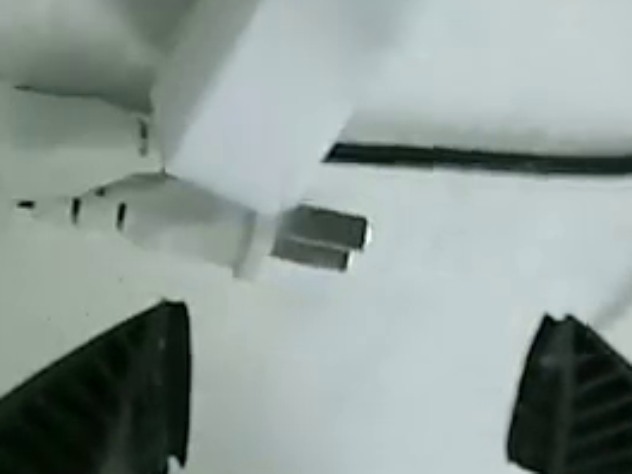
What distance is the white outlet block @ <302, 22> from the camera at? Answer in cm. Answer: The camera is 13.9 centimetres from the white outlet block @ <302, 22>.
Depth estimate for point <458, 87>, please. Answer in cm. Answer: Looks like 17.8 centimetres.
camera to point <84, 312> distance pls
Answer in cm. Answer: About 20.1 centimetres from the camera.
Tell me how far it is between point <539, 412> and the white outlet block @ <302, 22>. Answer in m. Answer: That's roughly 0.057 metres.
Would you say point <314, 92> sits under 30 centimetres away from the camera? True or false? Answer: true
